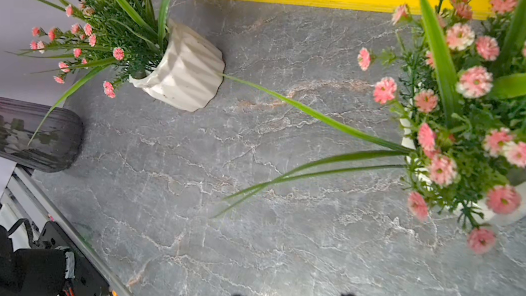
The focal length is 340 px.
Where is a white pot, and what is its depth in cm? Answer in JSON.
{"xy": [184, 81], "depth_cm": 38.5}
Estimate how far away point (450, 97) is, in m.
0.154
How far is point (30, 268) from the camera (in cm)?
41.6
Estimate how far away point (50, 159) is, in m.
0.537
